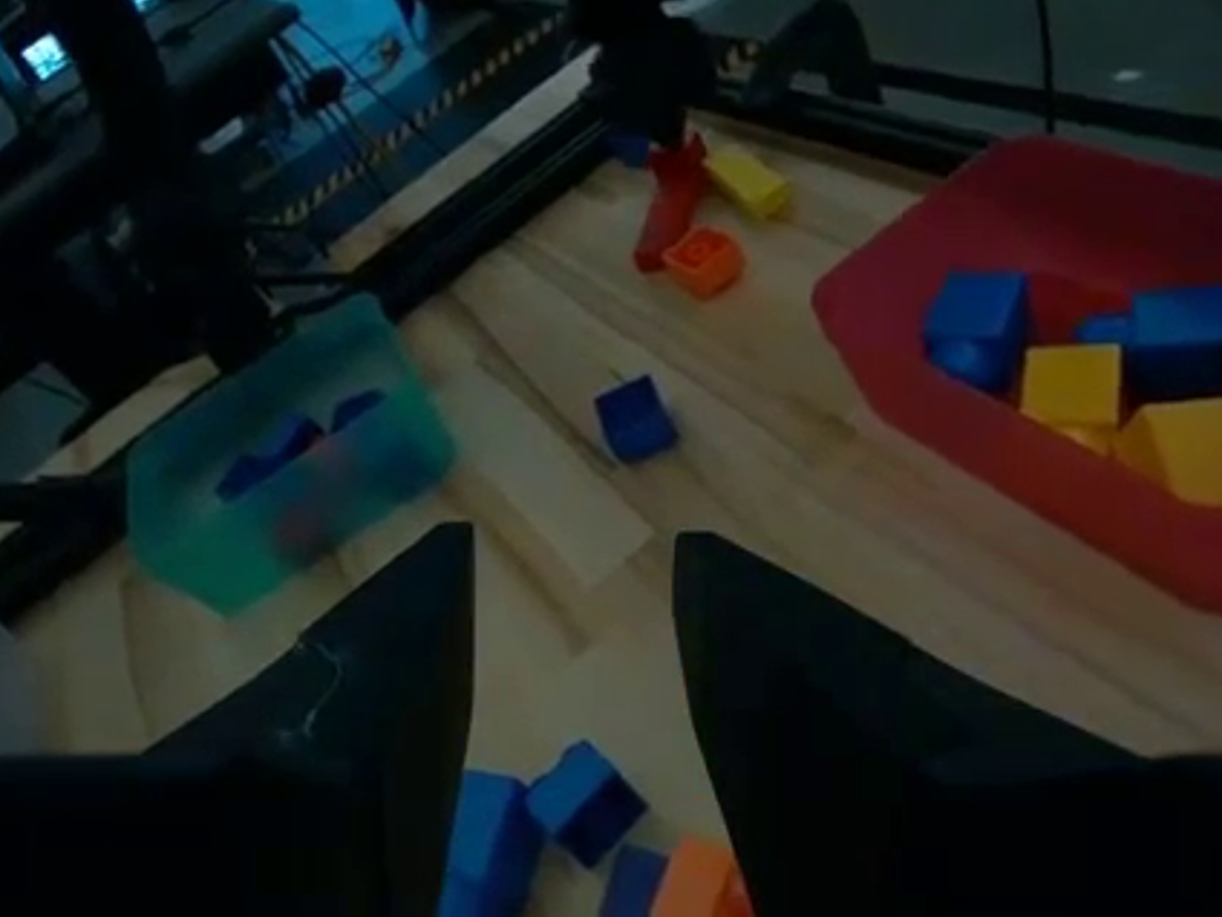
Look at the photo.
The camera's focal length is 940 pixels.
I'm curious how wide the blue cube near (586, 805) is.
Options: 19mm | 62mm | 34mm | 10mm
-> 34mm
Which one is more in the foreground, the blue cube near (586, 805) or the orange cube near (707, 255)?
Options: the orange cube | the blue cube
-> the blue cube
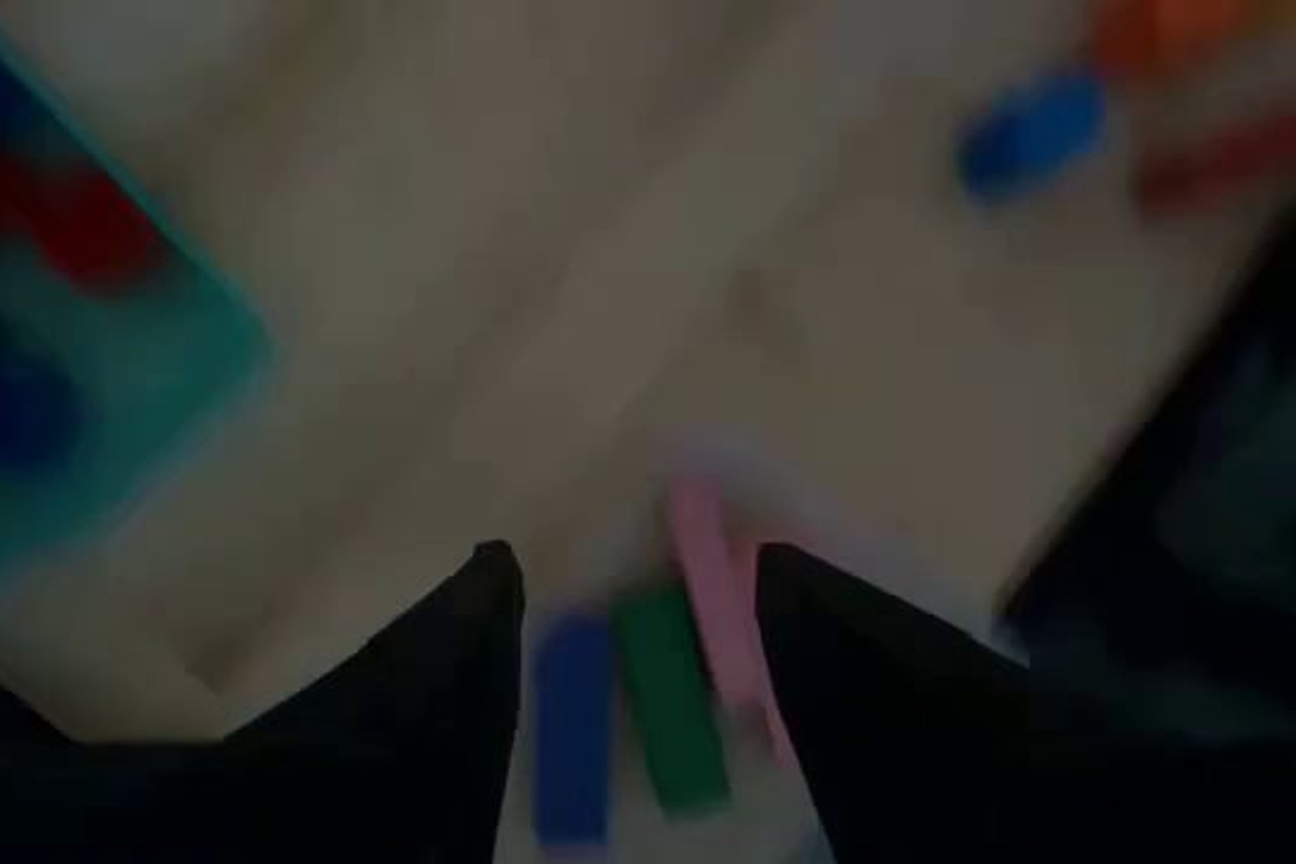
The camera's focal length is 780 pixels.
I'm curious how wide the green block near (651, 613) is.
Options: 26mm | 93mm | 14mm | 49mm
-> 26mm
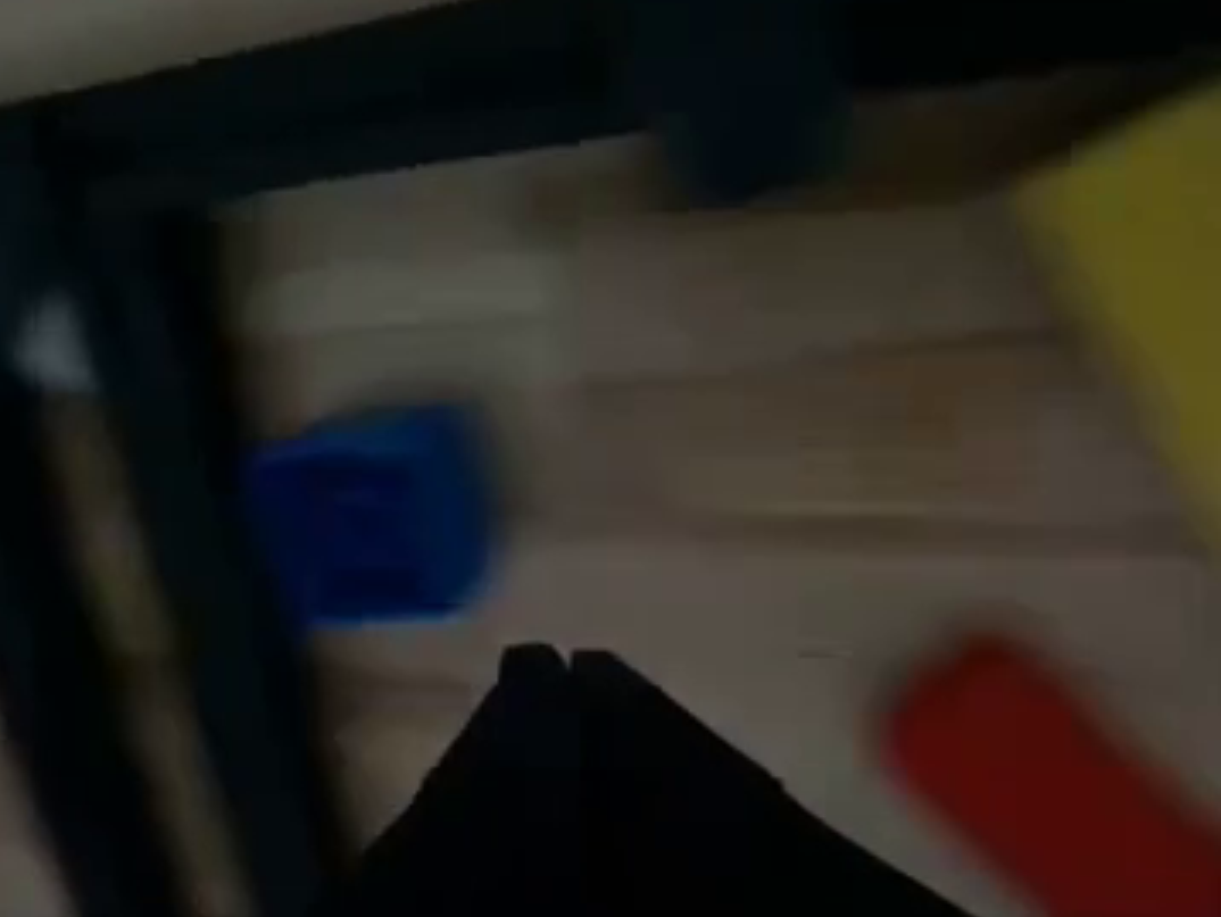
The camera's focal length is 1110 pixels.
I'm curious how wide the small blue block near (370, 489) is.
Options: 27mm | 38mm
-> 38mm
